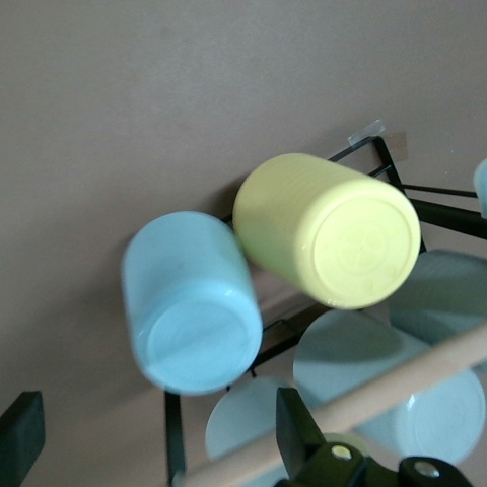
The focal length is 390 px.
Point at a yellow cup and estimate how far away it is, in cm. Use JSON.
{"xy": [325, 229], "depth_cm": 16.2}
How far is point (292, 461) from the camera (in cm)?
12.5
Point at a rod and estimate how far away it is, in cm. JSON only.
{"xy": [426, 371], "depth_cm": 16.8}
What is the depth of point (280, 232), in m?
0.179
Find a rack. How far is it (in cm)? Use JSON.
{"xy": [175, 439], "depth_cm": 21.2}
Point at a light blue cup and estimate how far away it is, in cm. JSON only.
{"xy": [190, 303], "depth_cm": 16.8}
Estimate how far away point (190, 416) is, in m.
0.365
